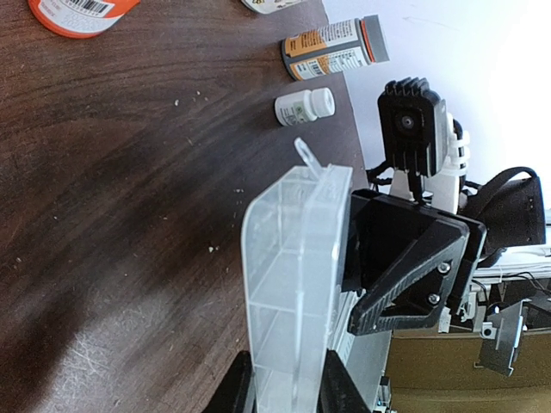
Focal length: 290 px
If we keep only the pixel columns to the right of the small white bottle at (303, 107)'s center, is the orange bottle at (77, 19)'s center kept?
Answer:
no
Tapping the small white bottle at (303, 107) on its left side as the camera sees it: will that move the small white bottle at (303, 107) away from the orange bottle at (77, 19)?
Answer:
yes
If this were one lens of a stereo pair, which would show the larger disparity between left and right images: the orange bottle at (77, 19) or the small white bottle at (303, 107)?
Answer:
the orange bottle
